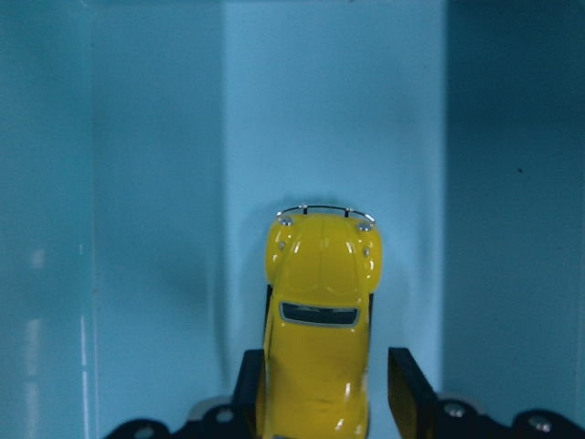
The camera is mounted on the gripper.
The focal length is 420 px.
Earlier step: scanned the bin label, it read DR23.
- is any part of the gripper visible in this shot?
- Yes, its dark fingers show at the bottom edge.
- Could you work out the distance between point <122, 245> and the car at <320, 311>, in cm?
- Approx. 9.9 cm
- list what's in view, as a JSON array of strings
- ["yellow toy car", "blue bin", "black gripper fingers"]
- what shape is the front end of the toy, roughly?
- rounded, curved
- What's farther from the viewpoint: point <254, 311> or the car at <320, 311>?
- Point <254, 311>
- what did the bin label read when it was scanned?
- DR23
